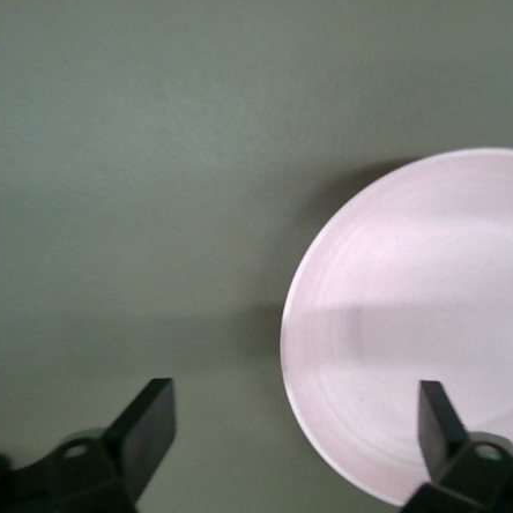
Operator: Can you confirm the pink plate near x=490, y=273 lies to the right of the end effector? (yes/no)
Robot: yes
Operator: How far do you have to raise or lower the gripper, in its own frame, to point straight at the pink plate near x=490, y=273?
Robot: up: 0.037m
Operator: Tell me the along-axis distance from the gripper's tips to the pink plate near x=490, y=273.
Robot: about 0.087m
